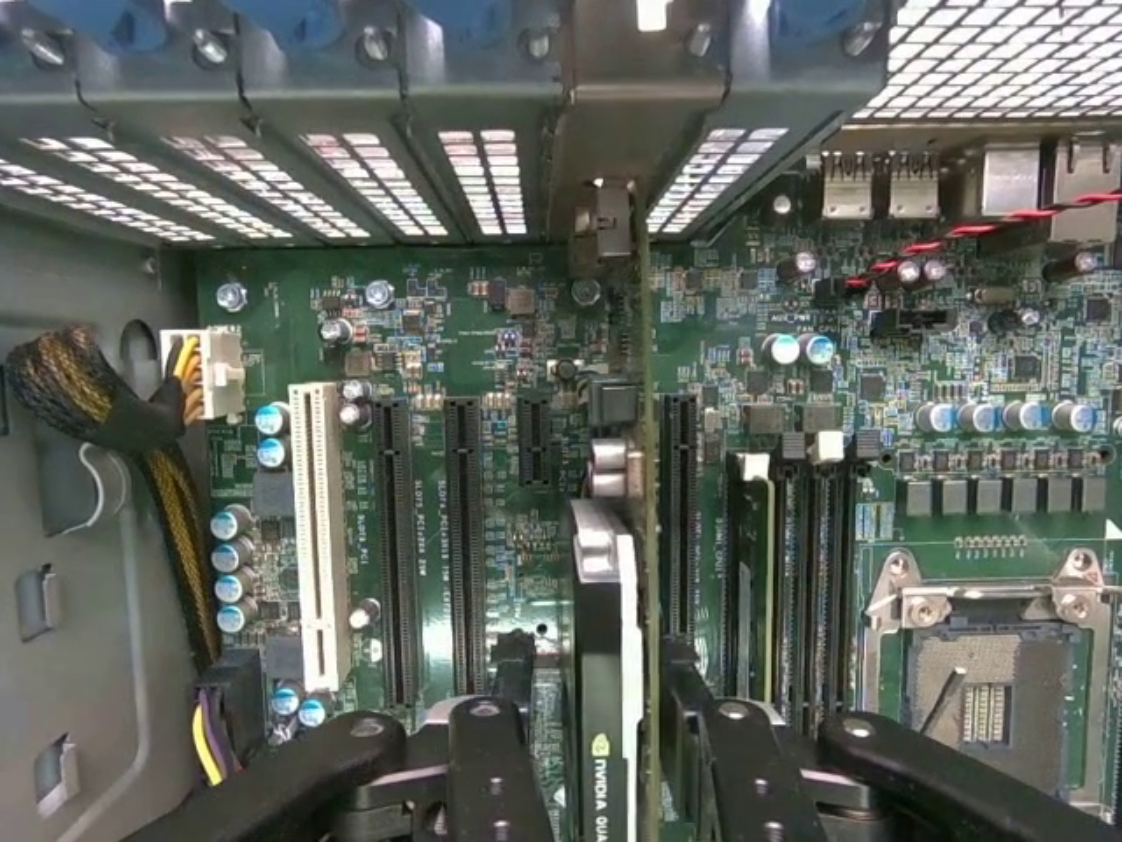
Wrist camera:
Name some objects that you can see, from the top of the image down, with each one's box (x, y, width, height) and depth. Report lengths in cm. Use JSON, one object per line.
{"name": "green motherboard", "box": [196, 210, 926, 618], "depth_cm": 20.4}
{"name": "black cable bundle", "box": [7, 326, 214, 348], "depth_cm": 12.9}
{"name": "white power connector", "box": [160, 328, 85, 91], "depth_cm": 17.9}
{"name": "white PCI slot", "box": [289, 382, 62, 309], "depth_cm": 18.7}
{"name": "black PCIe slot", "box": [659, 395, 39, 244], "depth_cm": 19.6}
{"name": "black PCIe slot", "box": [517, 396, 35, 93], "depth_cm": 19.4}
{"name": "black PCIe slot", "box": [444, 398, 42, 297], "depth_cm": 19.7}
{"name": "black PCIe slot", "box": [373, 398, 46, 307], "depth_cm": 20.0}
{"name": "metal CPU socket", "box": [859, 547, 254, 270], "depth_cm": 20.9}

